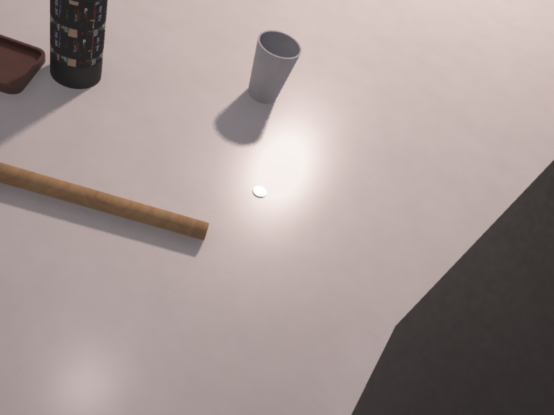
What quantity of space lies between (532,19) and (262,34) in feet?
3.219

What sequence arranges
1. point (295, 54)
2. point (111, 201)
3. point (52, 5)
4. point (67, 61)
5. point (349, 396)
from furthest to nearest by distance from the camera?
point (295, 54)
point (67, 61)
point (52, 5)
point (111, 201)
point (349, 396)

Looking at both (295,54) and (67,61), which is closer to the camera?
(67,61)

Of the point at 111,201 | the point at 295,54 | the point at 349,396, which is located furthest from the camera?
the point at 295,54

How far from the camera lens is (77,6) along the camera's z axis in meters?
0.760

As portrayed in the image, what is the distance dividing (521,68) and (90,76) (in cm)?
100.1

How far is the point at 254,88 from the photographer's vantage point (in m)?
0.959

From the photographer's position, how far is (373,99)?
3.556 ft

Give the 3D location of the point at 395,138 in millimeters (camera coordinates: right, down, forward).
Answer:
(215, -125, 1026)

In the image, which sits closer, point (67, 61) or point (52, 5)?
point (52, 5)

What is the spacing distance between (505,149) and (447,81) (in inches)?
7.92

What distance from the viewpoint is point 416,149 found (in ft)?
3.362

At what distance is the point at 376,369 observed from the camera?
0.604 metres

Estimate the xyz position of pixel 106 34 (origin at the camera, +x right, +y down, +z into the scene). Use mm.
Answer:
(-291, -297, 970)

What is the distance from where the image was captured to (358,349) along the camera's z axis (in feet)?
2.371

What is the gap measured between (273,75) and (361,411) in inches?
22.38

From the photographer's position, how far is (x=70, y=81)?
85.5 centimetres

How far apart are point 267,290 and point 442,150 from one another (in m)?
0.489

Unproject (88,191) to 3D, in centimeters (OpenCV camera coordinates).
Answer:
(-24.0, -2.0, 72.1)

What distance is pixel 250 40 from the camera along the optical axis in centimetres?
108.6

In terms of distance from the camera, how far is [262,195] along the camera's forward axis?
0.839m

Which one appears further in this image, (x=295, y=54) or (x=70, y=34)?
(x=295, y=54)

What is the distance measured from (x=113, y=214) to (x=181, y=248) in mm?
96
